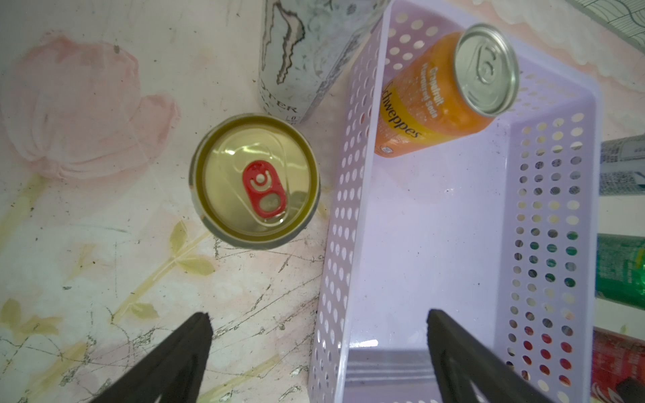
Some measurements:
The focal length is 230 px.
**For the gold-topped can at x=254, y=181, what's the left/right correction for the gripper?**
0.029m left

**The orange can at x=448, y=94 - right of the hand or not? Write 1 for yes and 0 for no.**
1

**how far away is the orange can at x=448, y=94 from the camera in this shot**
approximately 0.139m

**Which way, and how far, should the hand shift sideways to be centered on the basket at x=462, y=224?**
0.176m right

**Please check if the fingers are aligned to the silver-white can at x=314, y=32 within 0.042m. Write 1 for yes and 0 for no.**
0

**What's the distance to the gold-topped can at x=254, y=181 from the camera position?**
approximately 0.101m

**Compute the distance along the gripper's forward axis from the finger tips to the basket.**
approximately 0.169m

